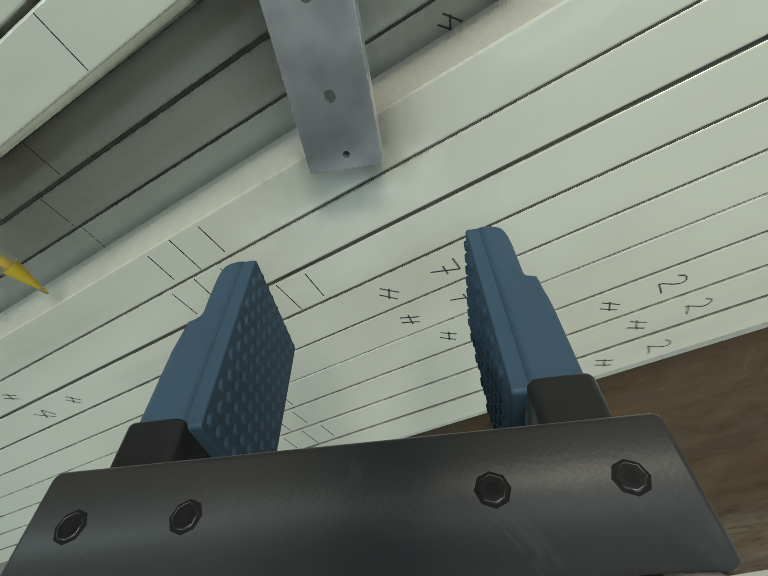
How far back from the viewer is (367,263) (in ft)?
0.598

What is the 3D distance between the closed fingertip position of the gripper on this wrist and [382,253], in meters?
0.050

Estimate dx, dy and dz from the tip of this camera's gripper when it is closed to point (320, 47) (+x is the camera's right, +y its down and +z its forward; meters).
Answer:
(-0.013, -0.067, -0.013)

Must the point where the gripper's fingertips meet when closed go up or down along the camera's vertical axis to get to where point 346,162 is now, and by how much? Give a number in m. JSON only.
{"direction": "up", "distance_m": 0.042}

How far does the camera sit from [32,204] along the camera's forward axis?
0.207m

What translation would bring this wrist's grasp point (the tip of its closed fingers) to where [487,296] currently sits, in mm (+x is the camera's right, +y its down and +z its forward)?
(27, 0, -35)

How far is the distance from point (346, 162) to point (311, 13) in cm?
4.1

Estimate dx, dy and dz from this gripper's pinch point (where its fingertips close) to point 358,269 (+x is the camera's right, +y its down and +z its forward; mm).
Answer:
(-7, -10, 53)

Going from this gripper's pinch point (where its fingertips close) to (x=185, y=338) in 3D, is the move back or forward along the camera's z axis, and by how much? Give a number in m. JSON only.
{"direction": "back", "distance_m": 0.031}

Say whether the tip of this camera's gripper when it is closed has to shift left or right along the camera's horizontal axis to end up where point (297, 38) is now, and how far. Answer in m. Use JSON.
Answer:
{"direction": "left", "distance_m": 0.019}

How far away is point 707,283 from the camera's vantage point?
19.2 cm

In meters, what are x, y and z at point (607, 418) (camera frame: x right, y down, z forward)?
(0.033, 0.019, 0.064)

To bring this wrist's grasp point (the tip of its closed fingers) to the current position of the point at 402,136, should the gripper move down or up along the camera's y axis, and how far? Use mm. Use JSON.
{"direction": "up", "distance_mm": 53}

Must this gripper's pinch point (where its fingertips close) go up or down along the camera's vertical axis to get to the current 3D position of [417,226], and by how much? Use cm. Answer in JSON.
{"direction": "up", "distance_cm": 2.6}

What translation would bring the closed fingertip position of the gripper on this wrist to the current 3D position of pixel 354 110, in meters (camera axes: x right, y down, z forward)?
(-0.005, -0.054, -0.002)

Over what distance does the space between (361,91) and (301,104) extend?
1.8cm

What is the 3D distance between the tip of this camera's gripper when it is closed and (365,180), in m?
0.048

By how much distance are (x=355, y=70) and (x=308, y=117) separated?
0.064 feet

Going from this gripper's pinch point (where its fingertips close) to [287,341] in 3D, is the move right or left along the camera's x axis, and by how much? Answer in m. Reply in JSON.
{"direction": "left", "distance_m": 0.026}

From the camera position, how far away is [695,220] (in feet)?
0.560
